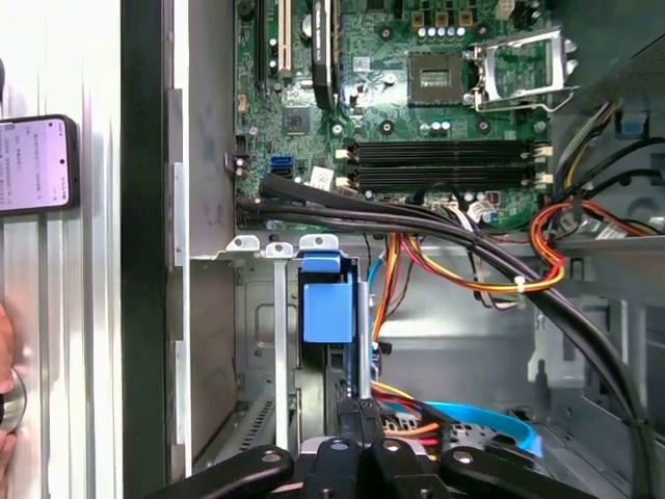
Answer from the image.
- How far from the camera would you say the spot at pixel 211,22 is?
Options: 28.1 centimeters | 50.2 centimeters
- 28.1 centimeters
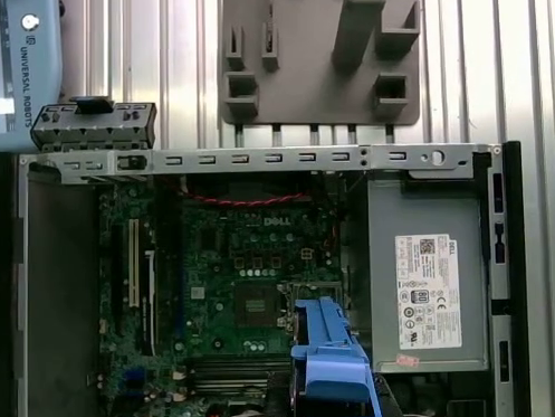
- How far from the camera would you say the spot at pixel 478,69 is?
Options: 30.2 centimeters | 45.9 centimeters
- 45.9 centimeters
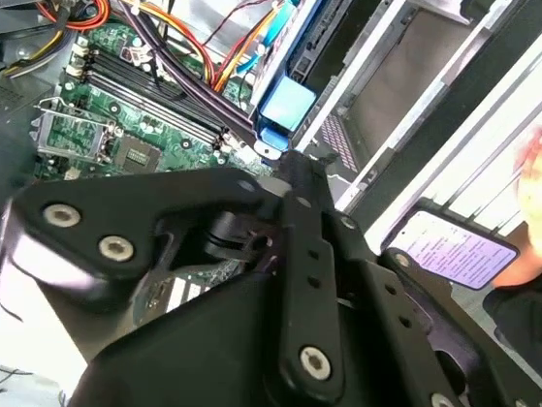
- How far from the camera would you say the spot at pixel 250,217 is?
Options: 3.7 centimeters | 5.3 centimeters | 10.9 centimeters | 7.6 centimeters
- 10.9 centimeters
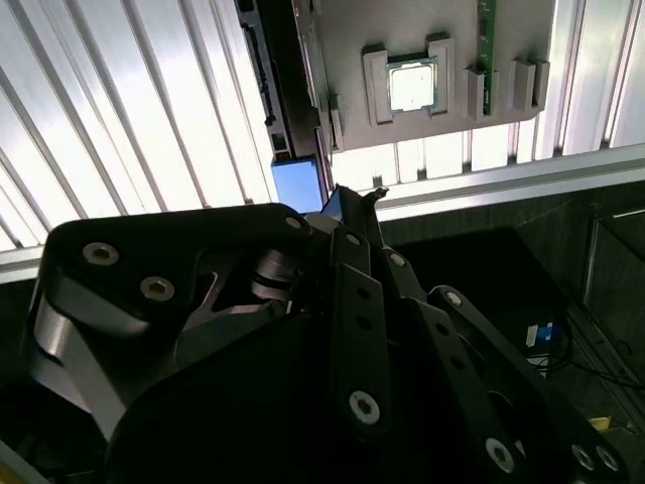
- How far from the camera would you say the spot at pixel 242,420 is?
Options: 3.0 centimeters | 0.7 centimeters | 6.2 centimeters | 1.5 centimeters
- 6.2 centimeters
